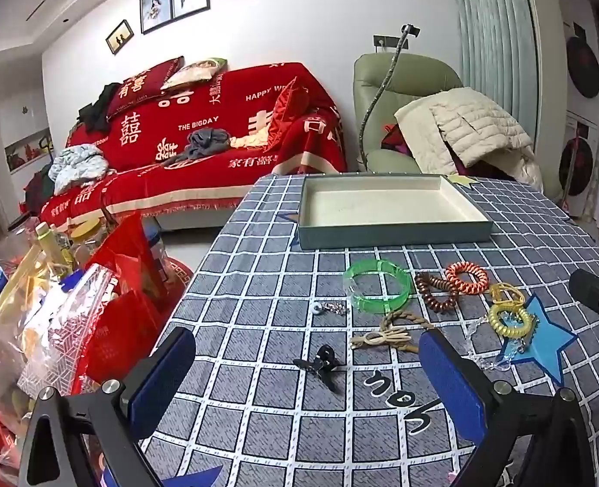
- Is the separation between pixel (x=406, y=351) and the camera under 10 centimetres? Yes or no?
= no
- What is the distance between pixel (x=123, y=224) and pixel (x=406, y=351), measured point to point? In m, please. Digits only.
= 0.542
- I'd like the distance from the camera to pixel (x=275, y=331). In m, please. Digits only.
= 0.247
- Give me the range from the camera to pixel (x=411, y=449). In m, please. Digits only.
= 0.135
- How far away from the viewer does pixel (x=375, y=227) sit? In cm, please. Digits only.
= 33.5
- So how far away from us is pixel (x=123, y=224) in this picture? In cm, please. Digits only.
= 46.4
